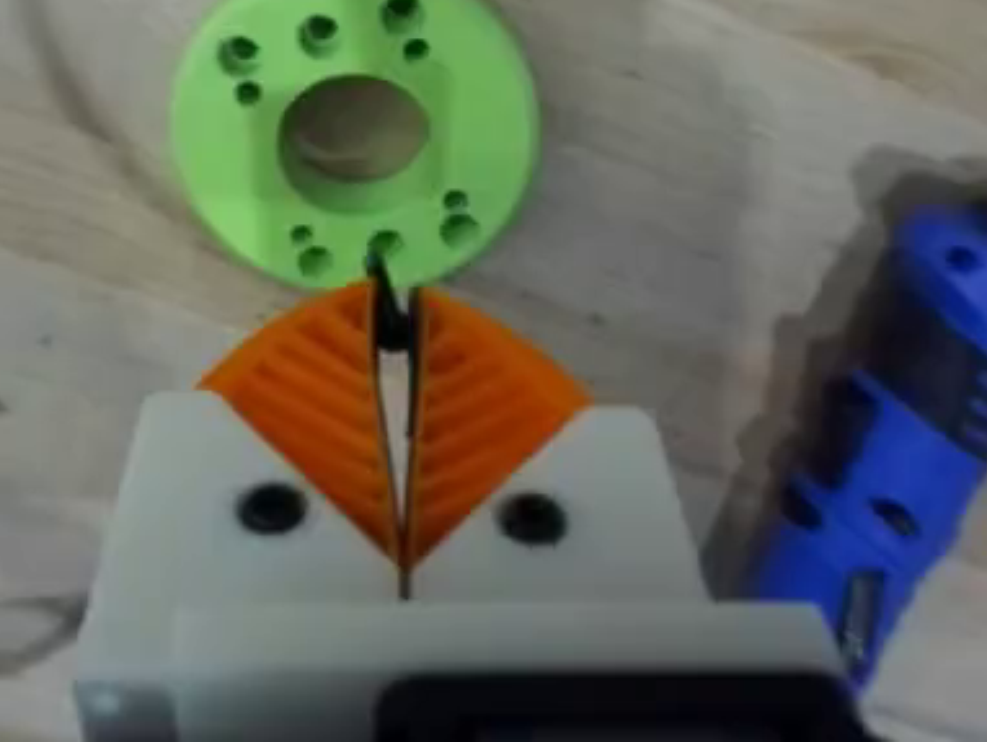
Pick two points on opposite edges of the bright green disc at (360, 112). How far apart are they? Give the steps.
True span ≈ 8.4 cm
Endpoints: (174, 118), (535, 107)
Apparent span = √((535 − 174)² + (118 − 107)²) = 361 px
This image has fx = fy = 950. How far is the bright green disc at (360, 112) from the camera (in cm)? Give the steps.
Depth = focal length × true span / apparent span = 950 × 8.4 / 361 = 22.1 cm
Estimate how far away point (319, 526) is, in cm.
14.3
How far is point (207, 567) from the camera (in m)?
0.136
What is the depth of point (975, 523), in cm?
32.4
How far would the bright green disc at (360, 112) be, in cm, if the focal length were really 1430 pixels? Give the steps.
Depth = focal length × true span / apparent span = 1430 × 8.4 / 361 = 33.3 cm
